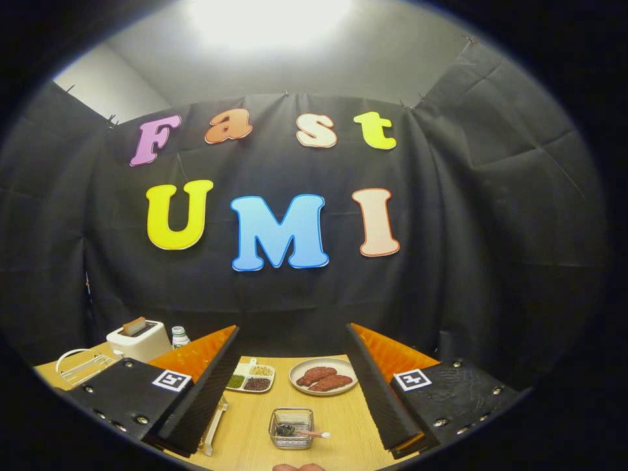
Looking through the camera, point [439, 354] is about 64.8 centimeters away.
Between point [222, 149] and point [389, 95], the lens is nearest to point [222, 149].
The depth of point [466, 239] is 66.3 centimeters.
